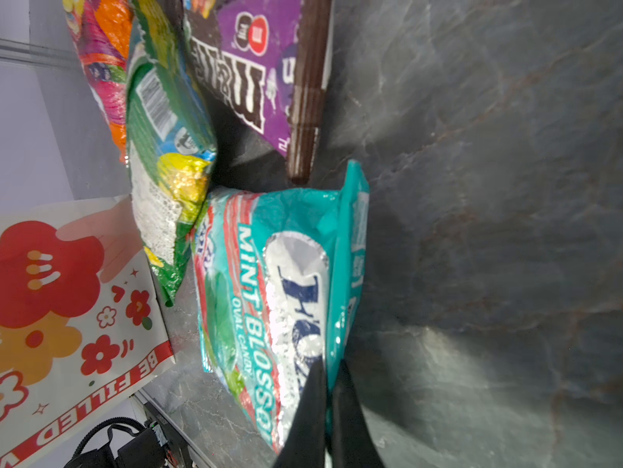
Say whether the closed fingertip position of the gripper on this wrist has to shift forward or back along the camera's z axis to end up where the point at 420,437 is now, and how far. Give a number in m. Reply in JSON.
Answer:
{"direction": "forward", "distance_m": 0.019}

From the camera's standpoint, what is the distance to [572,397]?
0.07 meters

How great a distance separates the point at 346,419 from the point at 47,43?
686 mm

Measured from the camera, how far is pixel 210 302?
0.445ft

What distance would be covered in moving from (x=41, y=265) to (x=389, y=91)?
0.31m

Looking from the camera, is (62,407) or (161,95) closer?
(161,95)

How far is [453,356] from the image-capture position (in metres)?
0.10

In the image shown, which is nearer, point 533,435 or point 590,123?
point 590,123

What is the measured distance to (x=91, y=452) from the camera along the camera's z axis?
41.0 cm

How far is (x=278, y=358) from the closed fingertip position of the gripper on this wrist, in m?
0.02

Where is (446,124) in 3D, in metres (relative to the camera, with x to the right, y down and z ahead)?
(0.043, -0.033, 0.081)

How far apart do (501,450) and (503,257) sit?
0.224 ft

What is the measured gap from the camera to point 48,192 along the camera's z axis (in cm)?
63.4

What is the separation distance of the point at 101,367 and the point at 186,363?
0.262ft

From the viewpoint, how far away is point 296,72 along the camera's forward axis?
8.4cm

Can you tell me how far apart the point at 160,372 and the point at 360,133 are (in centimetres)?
36.8

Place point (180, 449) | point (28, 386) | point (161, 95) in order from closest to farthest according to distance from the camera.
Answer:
point (161, 95)
point (28, 386)
point (180, 449)

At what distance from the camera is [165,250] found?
0.17m

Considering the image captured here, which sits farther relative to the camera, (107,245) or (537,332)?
(107,245)

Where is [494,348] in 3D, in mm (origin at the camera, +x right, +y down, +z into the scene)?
(62, 36, 86)

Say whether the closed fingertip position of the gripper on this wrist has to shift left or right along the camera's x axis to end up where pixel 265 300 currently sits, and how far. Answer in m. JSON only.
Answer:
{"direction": "left", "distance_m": 0.022}

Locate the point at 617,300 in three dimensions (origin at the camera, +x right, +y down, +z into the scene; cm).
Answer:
(7.9, 1.6, 6.3)

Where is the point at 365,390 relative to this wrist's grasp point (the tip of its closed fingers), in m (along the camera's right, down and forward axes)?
(0.022, 0.024, 0.034)

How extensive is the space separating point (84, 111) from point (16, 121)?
401 mm

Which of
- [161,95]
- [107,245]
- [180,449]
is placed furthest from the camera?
[180,449]

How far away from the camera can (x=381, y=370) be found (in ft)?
0.40

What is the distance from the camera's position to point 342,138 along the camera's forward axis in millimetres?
107
